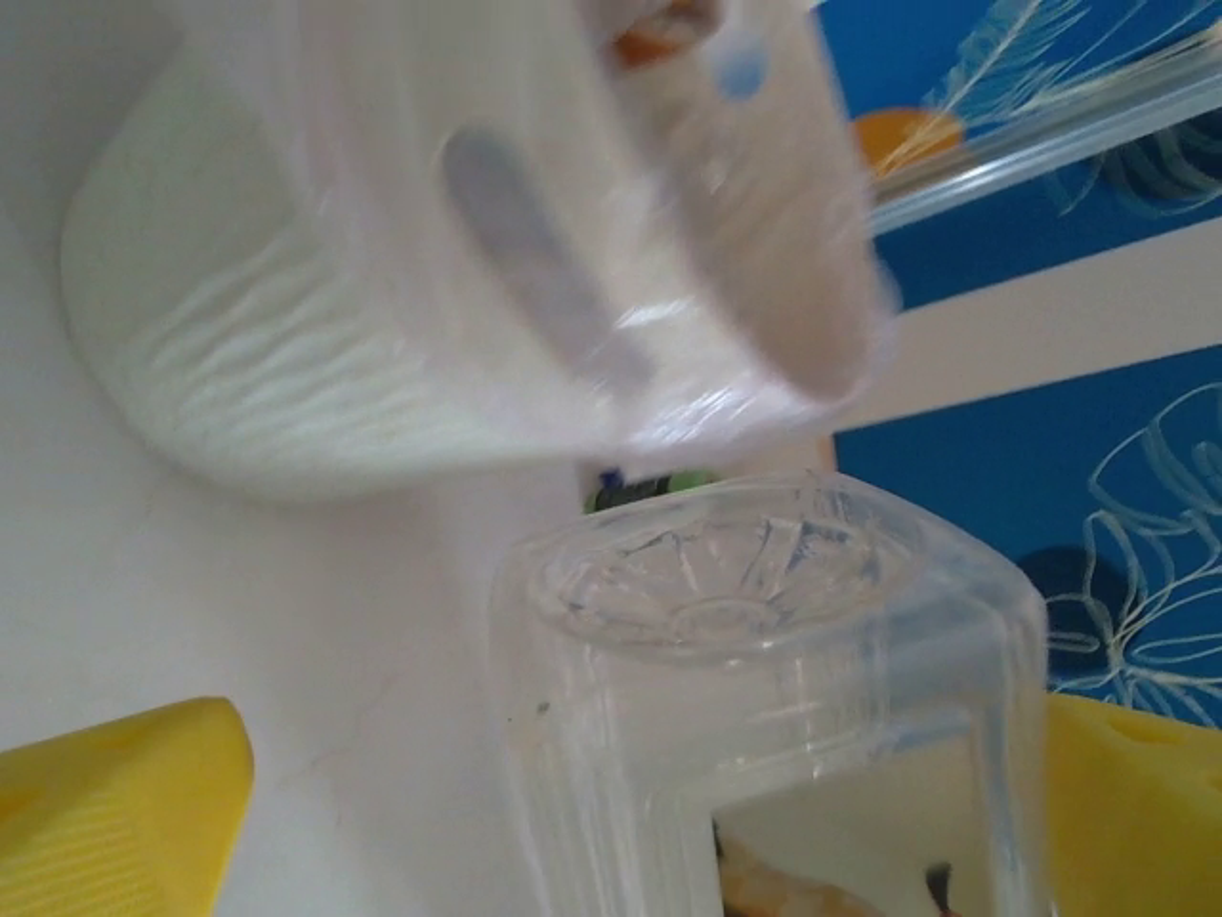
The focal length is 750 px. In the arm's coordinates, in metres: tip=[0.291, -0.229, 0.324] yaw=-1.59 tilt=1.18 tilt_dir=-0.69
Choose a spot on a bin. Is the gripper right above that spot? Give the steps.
Bin: pixel (344, 344)
Going straight down, the gripper lands: left of the image
Error right in the image ~ 0.049 m
Error up in the image ~ 0.125 m
Image right, in the arm's axes = (cos(yaw), sin(yaw)) = (cos(-1.59), sin(-1.59)) = (-0.019, -1.000)
Image up, in the arm's axes = (-sin(yaw), cos(yaw)) = (1.000, -0.019)
Move = error right * image right + error up * image up = 0.049 * (-0.019, -1.000) + 0.125 * (1.000, -0.019) = (0.124, -0.051) m
Goal = tip + move = (0.291, -0.229) + (0.124, -0.051) = (0.415, -0.280) m
Length of the move = sqrt(0.124**2 + (-0.051)**2) = 0.134 m
Lined up (within 0.02 m)? 0.134 >= 0.02, so no
